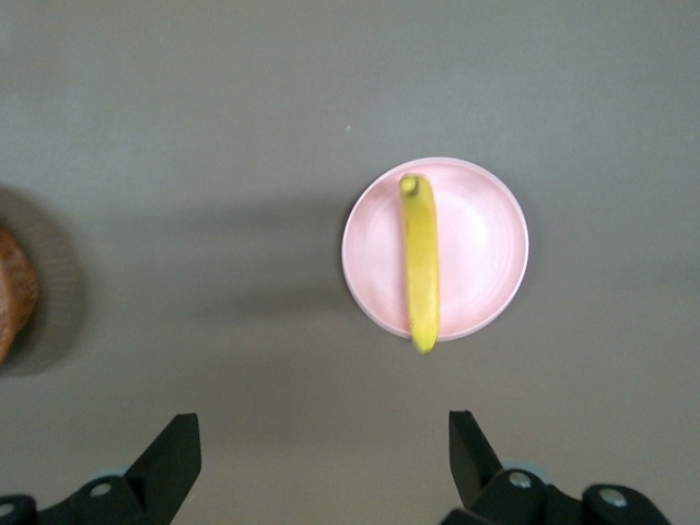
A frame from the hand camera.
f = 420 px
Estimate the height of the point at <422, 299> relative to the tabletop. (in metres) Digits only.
0.042
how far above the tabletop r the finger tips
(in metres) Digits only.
0.327
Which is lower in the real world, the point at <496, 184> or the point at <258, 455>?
point at <258, 455>
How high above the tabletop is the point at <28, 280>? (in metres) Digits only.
0.015
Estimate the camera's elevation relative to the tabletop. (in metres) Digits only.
0.472
